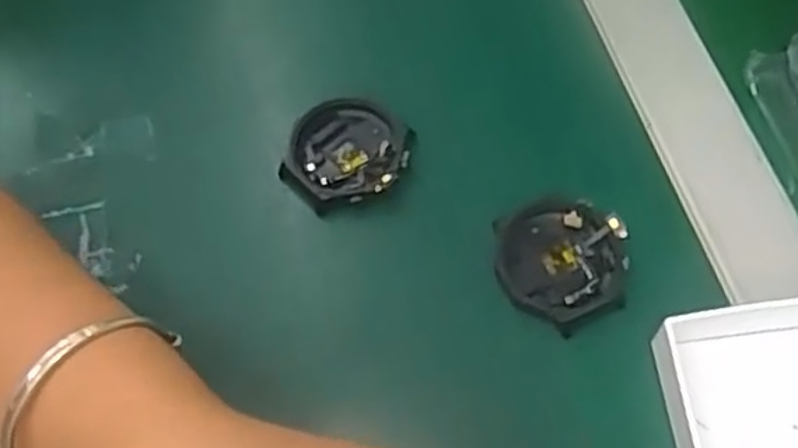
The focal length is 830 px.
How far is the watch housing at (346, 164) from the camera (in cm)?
35.0
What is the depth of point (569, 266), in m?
0.316
